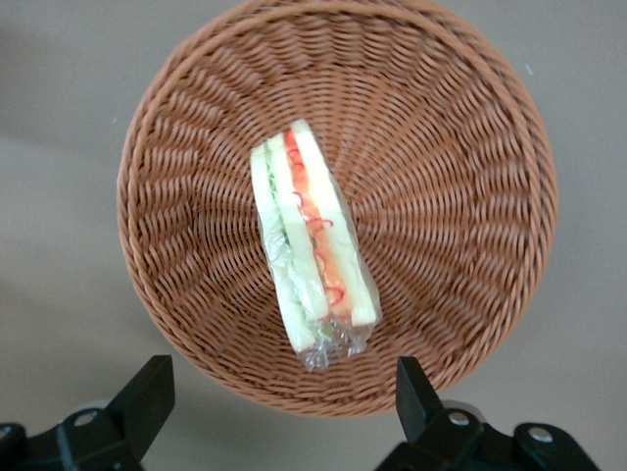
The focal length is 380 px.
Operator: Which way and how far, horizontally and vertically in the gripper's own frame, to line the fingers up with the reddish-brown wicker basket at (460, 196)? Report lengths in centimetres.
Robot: right 12.3 cm, up 6.4 cm
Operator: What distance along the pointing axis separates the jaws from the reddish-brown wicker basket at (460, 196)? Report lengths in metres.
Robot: 0.136 m
